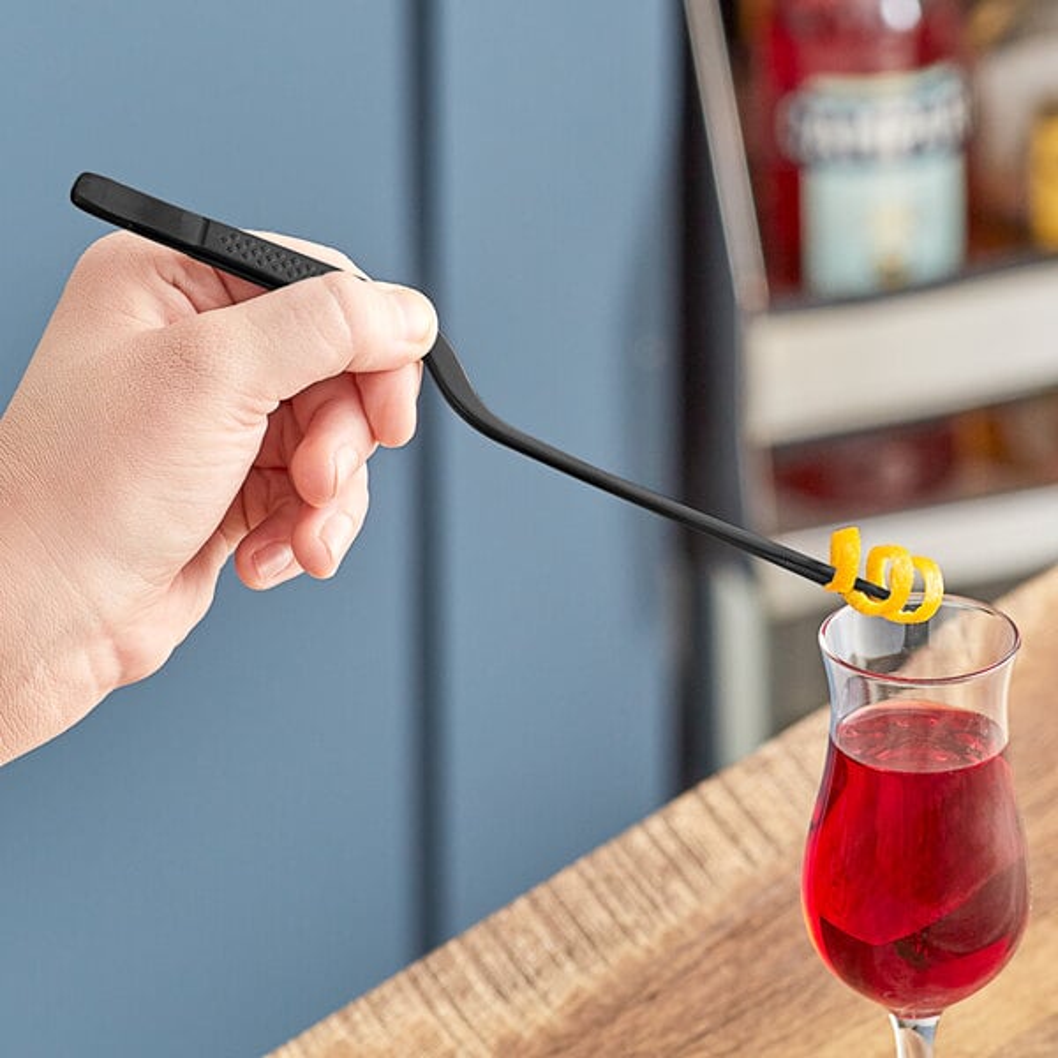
1. Estimate the true distance between the stemmed cocktail glass at column 916, row 812 and the glass rim at column 926, row 679. Use inches. Use a full sentence.
Taking depth into account, the stemmed cocktail glass at column 916, row 812 and the glass rim at column 926, row 679 are 1.5 inches apart.
2. Give me a length estimate for the glass rim. Use inches. Tell me briefly.
At its longest, the glass rim measures roughly 2.2 inches.
3. Say which is nearer to the lens: the bottle label at column 880, row 177 or the stemmed cocktail glass. Use a full sentence.
Between the stemmed cocktail glass and the bottle label at column 880, row 177, the nearer to the camera turns out to be the stemmed cocktail glass.
4. Report the longest visible dimension of the yellow lemon peel spiral. Use inches. Use a full sentence.
From one end to the other, the yellow lemon peel spiral is roughly 1.3 inches.
